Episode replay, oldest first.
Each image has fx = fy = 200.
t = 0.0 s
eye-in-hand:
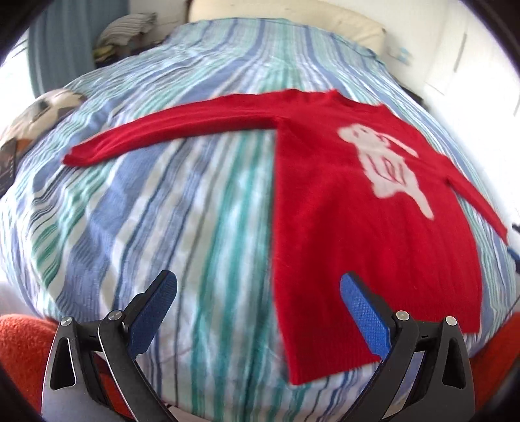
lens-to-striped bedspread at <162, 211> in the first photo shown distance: 17.3cm
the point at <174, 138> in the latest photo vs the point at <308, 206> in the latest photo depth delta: 4.5cm
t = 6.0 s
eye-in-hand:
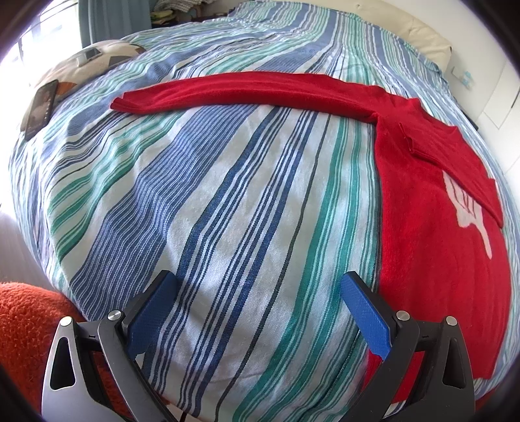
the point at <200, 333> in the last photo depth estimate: 9.0cm
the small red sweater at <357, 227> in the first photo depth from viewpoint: 18.4cm
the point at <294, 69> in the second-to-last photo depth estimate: 53.7cm
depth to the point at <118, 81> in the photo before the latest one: 41.4cm
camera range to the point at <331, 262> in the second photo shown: 11.3cm
